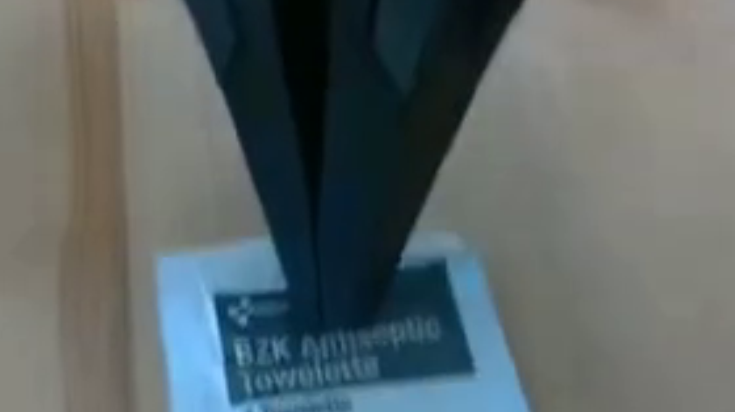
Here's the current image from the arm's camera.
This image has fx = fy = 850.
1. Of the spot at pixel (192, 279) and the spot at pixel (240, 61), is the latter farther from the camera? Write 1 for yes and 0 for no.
0
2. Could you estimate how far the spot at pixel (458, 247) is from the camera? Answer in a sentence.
The range from the camera to the spot at pixel (458, 247) is 5.7 inches.
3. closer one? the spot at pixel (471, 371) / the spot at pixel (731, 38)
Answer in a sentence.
Out of the spot at pixel (471, 371) and the spot at pixel (731, 38), closest to the camera is the spot at pixel (471, 371).
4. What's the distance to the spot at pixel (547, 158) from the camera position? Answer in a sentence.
Seen from the camera, the spot at pixel (547, 158) lies at a depth of 6.3 inches.
